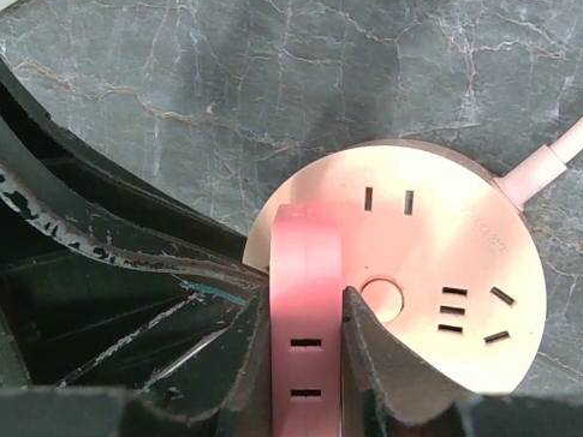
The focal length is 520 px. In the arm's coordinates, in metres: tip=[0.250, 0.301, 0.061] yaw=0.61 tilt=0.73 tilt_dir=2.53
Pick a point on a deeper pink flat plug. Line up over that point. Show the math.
Deeper pink flat plug: pixel (305, 343)
Spot straight below the gripper: (351, 253)
Error right in the picture: about 0.008 m, ignoring height (the point only appears left of the landing spot because of the viewpoint)
Error up in the picture: about -0.002 m
Picture right, in the arm's axes = (cos(yaw), sin(yaw)) = (cos(0.61), sin(0.61)) = (0.820, 0.573)
Picture up, in the arm's axes = (-sin(yaw), cos(yaw)) = (-0.573, 0.820)
Move = error right * picture right + error up * picture up = 0.008 * (0.820, 0.573) + (-0.002) * (-0.573, 0.820) = (0.008, 0.003) m
Target = tip + move = (0.250, 0.301) + (0.008, 0.003) = (0.258, 0.304) m
Length of the move = sqrt(0.008^2 + 0.003^2) = 0.009 m
Lined up already (within 0.02 m)? 0.009 < 0.02, so yes
